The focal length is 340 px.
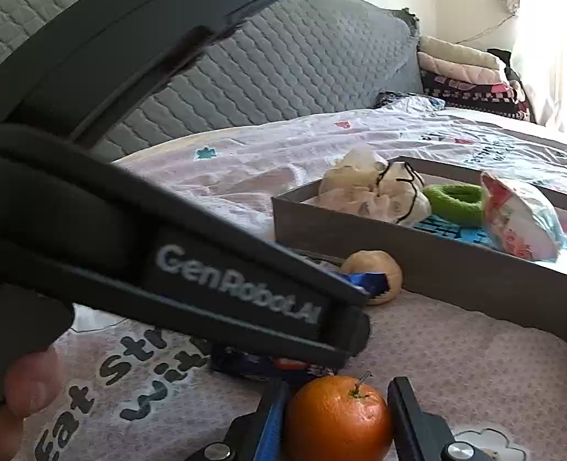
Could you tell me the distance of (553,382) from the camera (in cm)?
10.3

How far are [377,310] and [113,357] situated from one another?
0.143 metres

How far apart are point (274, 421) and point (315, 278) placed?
0.171ft

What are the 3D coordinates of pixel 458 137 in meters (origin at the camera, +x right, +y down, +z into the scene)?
(0.362, -0.217, 0.642)

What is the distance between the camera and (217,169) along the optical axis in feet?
1.530

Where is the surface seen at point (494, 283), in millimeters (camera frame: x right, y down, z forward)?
(107, 24, 148)

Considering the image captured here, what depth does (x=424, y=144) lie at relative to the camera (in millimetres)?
558

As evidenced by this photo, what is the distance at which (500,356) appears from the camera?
0.123 metres

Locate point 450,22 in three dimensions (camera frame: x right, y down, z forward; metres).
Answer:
(1.250, -1.837, 2.196)

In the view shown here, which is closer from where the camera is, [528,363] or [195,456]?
[195,456]

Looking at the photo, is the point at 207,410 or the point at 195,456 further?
the point at 207,410

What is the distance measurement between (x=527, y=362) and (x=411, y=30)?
2.036 metres

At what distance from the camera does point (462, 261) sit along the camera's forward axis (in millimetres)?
158

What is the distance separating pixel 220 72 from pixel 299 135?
1.159ft

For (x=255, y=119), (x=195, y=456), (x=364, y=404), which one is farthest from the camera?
(x=255, y=119)

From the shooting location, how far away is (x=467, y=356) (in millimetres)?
129

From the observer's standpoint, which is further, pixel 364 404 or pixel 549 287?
pixel 549 287

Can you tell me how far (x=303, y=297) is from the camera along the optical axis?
6.3 cm

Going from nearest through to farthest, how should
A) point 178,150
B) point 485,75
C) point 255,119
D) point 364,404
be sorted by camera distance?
point 364,404 → point 178,150 → point 255,119 → point 485,75

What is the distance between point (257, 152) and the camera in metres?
0.545

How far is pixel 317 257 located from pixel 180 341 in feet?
0.338

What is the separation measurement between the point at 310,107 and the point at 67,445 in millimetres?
1115

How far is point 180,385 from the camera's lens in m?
0.136
